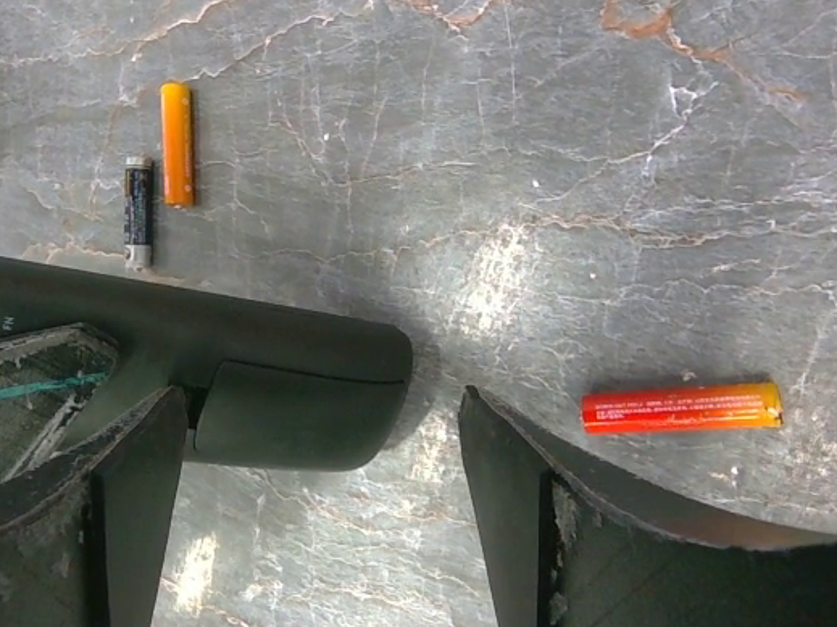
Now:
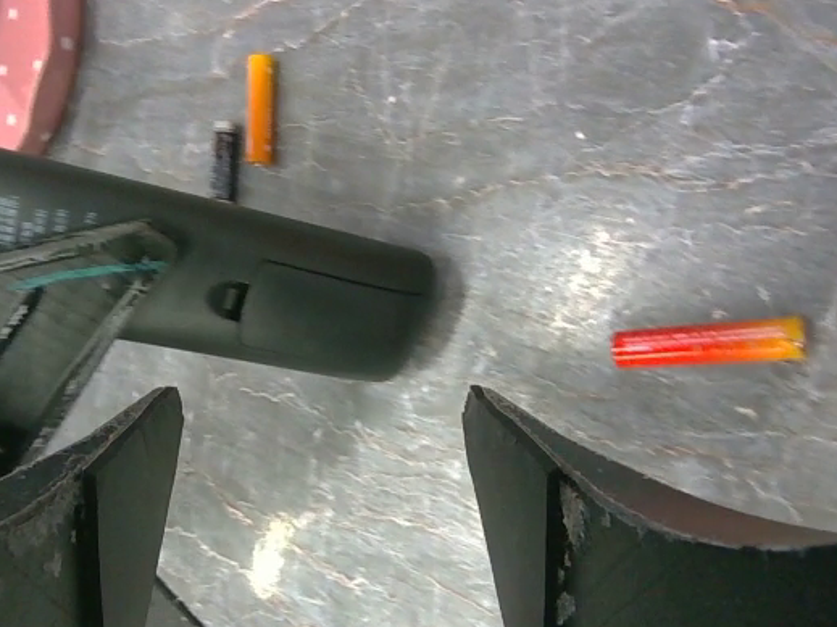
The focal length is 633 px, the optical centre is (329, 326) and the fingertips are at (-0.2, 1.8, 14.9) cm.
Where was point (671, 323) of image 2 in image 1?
[640, 385]
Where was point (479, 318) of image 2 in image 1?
[434, 377]
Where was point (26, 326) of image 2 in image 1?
out of view
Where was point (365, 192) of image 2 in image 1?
[301, 239]
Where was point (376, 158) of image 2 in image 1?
[312, 202]
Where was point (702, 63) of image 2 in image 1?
[662, 112]
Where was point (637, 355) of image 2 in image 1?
[607, 420]
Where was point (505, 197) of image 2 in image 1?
[457, 247]
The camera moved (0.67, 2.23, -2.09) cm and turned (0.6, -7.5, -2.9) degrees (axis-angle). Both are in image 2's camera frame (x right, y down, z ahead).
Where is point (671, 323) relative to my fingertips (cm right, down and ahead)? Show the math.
In image 1: (640, 385)
Lens distortion: small
With the camera's turn undone = (640, 385) rotated by (-0.6, 7.5, 2.9) degrees = (747, 416)
Disparity in y = 416 - 323 = 93 px
Pixels from centre = 416 - 326 = 90 px
Depth = (focal length × move down - pixels from centre × move ahead) / disparity = (633 × 2.23 - 90 × (-2.09)) / 93 = (1411.59 - (-188.1)) / 93 = 1599.69 / 93 = 17.2 cm
Right of the camera = (x - centre x) × depth / focal length = (671 - 329) × 17.2 / 633 = 9.3 cm
Down from the camera = (y - centre y) × depth / focal length = (323 - 326) × 17.2 / 633 = -0.1 cm
Offset = (right, down, depth) - fingertips = (9.3, -0.1, 17.2) - (-0.2, 1.8, 14.9) = (9.5, -1.9, 2.3) cm
If I closed now, would that point be between the fingertips? no
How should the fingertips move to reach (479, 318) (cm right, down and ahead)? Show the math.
In image 1: (434, 377)
Lens distortion: small
With the camera's turn undone = (434, 377) rotated by (-0.6, 7.5, 2.9) degrees = (519, 393)
Disparity in y = 393 - 318 = 75 px
Pixels from centre = 393 - 326 = 67 px
Depth = (focal length × move down - pixels from centre × move ahead) / disparity = (633 × 2.23 - 67 × (-2.09)) / 75 = (1411.59 - (-140.03)) / 75 = 1551.62 / 75 = 20.7 cm
Right of the camera = (x - centre x) × depth / focal length = (479 - 329) × 20.7 / 633 = 4.9 cm
Down from the camera = (y - centre y) × depth / focal length = (318 - 326) × 20.7 / 633 = -0.3 cm
Offset = (right, down, depth) - fingertips = (4.9, -0.3, 20.7) - (-0.2, 1.8, 14.9) = (5.1, -2.1, 5.8) cm
If I closed now, would that point be between the fingertips? no
